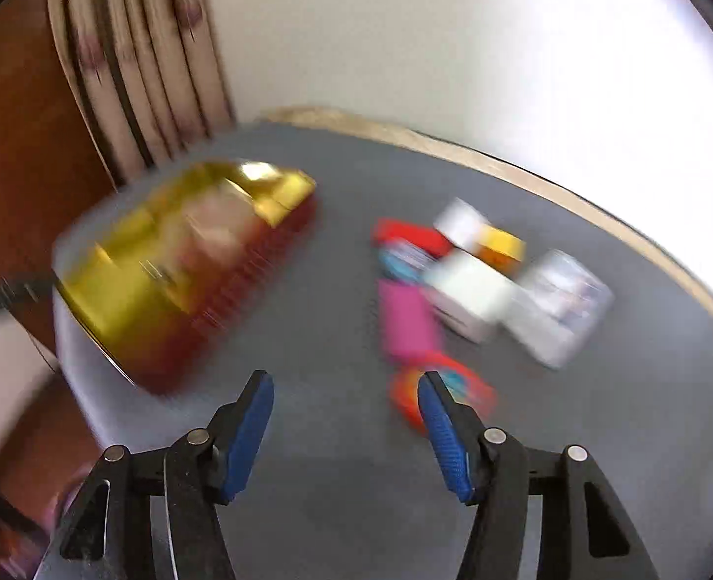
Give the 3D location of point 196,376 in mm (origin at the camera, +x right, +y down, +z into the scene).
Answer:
(-121, 65, 200)

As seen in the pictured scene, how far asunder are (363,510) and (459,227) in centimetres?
21.8

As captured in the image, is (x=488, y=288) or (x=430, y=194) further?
(x=430, y=194)

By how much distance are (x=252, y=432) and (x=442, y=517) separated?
0.13 meters

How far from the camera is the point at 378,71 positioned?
0.43 m

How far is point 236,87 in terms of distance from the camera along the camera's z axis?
646 mm

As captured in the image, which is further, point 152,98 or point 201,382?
point 152,98

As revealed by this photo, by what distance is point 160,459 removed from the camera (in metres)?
0.06

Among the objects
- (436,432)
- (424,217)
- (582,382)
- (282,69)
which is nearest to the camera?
(436,432)

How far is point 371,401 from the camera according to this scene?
18.8cm

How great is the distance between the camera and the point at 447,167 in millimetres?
391

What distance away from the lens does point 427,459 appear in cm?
16.0

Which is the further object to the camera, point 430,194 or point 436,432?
point 430,194

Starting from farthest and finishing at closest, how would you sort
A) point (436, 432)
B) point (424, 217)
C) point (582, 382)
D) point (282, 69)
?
point (282, 69) > point (424, 217) > point (582, 382) > point (436, 432)

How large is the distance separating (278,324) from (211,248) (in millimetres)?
82

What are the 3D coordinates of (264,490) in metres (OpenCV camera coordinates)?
(-0.055, 0.121, 0.149)

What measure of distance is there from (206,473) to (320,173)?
0.39m

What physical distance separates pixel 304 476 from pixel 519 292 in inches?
7.47

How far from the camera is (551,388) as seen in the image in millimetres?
181

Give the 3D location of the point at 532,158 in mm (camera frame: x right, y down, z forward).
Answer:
(279, -208, 387)

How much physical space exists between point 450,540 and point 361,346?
14.7cm

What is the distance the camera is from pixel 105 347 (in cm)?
15.7

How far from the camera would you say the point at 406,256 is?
242mm
